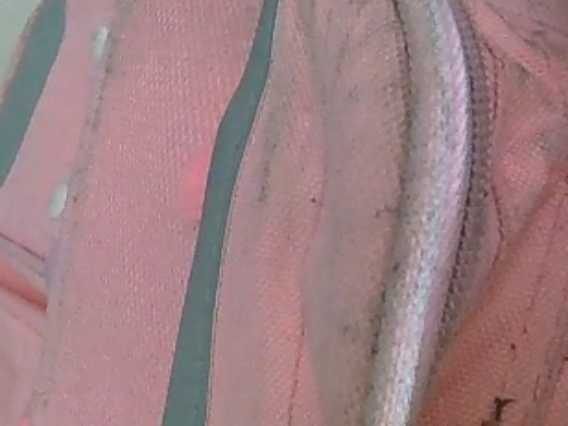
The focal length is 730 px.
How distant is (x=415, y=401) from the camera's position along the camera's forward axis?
7.7cm

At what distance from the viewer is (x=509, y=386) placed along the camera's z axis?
9.1 centimetres

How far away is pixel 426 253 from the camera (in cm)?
7.8

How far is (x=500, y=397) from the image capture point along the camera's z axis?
91mm

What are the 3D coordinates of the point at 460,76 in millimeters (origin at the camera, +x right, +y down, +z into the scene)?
(21, -16, 84)

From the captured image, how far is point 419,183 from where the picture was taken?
0.08m

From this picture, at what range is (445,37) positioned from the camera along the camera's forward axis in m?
0.09

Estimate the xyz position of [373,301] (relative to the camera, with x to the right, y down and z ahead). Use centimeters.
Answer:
(1.0, 1.0, 8.1)

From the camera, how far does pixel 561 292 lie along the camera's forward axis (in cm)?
9.2

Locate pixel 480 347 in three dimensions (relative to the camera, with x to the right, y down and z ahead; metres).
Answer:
(0.026, 0.018, 0.092)

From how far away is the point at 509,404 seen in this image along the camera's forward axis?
9.1cm

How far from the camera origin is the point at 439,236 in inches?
3.10
